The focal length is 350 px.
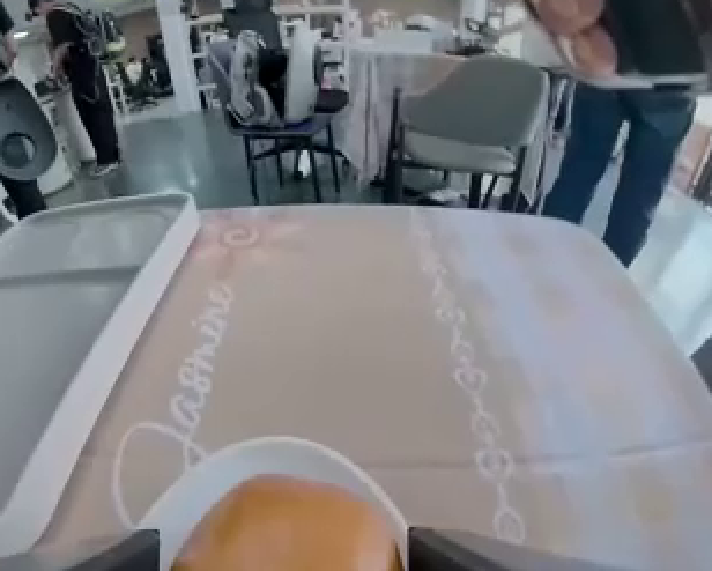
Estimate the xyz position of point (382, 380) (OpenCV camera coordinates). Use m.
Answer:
(0.015, 0.048, 0.178)

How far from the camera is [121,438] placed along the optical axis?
133 millimetres

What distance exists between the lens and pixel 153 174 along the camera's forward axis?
2350 mm

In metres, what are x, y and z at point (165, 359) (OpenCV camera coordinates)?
(-0.108, 0.039, 0.175)

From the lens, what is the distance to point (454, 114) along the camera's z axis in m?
1.097

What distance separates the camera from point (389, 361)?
188mm

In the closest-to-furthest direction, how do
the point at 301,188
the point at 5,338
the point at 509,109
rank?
1. the point at 5,338
2. the point at 509,109
3. the point at 301,188

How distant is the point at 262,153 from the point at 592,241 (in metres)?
2.063

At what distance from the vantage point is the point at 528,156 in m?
1.323

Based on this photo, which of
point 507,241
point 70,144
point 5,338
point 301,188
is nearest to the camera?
point 5,338

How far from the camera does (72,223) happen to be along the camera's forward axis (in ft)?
0.879

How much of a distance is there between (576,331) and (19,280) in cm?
41.1

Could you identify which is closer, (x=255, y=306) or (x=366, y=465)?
(x=366, y=465)

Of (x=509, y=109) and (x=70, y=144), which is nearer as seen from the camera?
(x=509, y=109)

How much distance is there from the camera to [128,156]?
9.185 feet

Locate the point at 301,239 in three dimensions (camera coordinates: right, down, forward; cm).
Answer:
(-4.2, -3.8, 28.1)

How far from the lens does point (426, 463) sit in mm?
143

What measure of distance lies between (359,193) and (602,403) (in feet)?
6.018

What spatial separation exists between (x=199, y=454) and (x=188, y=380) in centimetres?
4.6

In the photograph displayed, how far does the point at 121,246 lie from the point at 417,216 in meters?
0.249

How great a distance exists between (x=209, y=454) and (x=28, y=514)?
0.086 m

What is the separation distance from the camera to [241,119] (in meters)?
1.420

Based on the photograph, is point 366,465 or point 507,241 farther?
point 507,241
